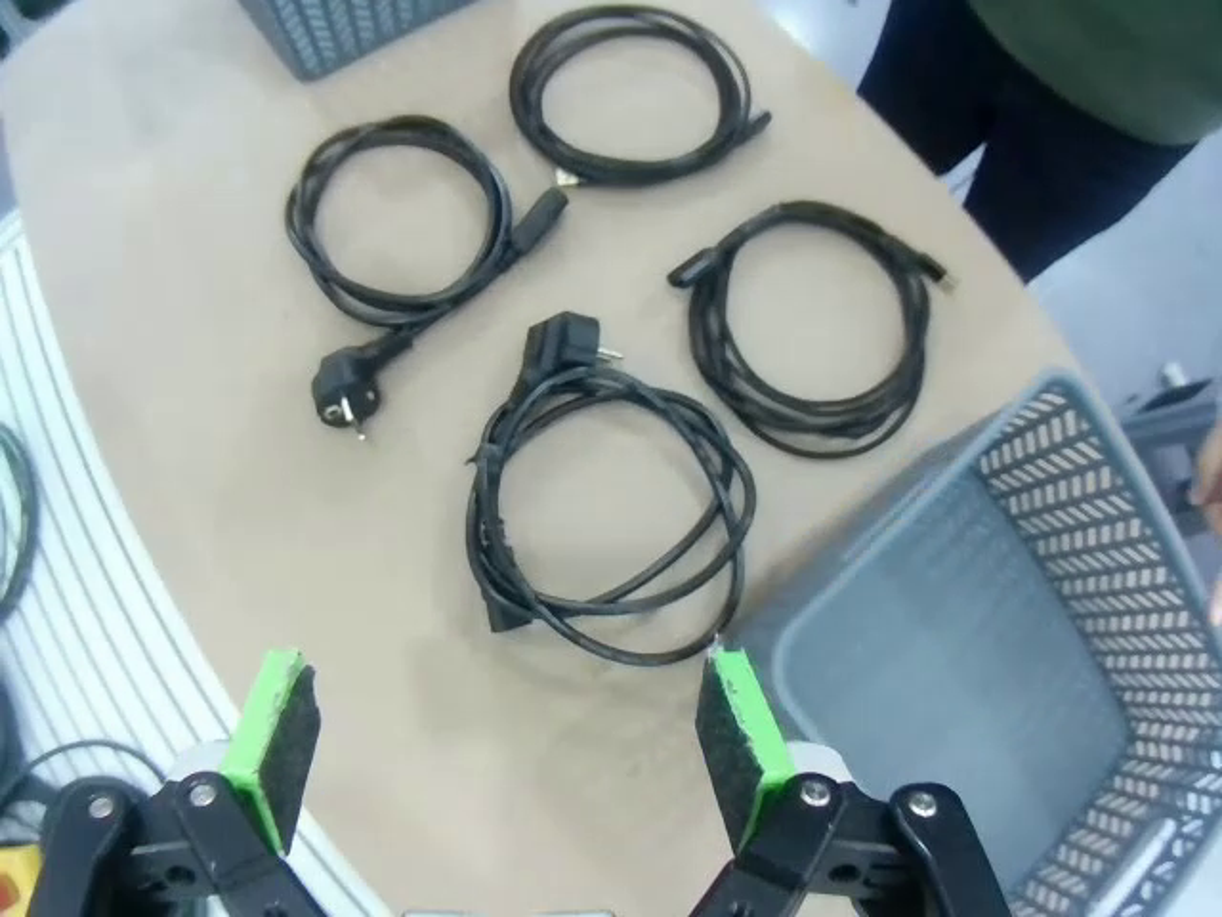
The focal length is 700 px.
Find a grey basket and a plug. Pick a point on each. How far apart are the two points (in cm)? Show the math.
Grey basket: pixel (999, 639), depth ≈ 38.9 cm
Plug: pixel (346, 392), depth ≈ 35.9 cm
Offset across the image ≈ 42.0 cm
Depth offset = 38.9 - 35.9 = 3.0 cm
Distance = √(offset across the image² + depth offset²) = √(42.0² + 3.0²) = 42.1 cm
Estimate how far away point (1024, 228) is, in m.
0.68
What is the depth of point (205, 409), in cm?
37.7
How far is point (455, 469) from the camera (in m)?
0.39
